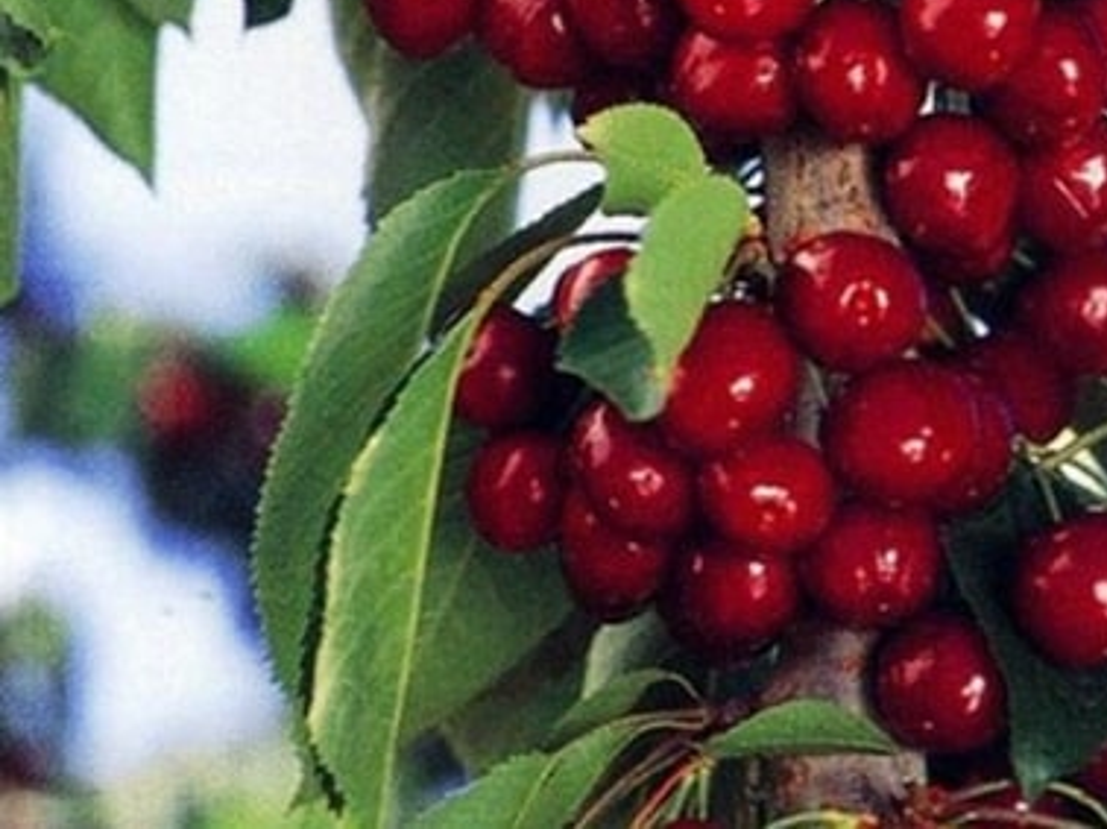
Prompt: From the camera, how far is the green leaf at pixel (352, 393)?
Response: 83.0 centimeters

